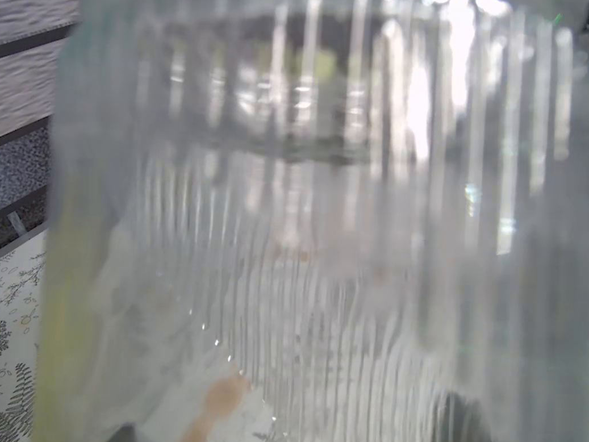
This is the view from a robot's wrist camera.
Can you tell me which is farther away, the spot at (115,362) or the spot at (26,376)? spot at (26,376)
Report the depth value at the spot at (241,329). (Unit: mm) 82
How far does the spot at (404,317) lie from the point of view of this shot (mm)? 80
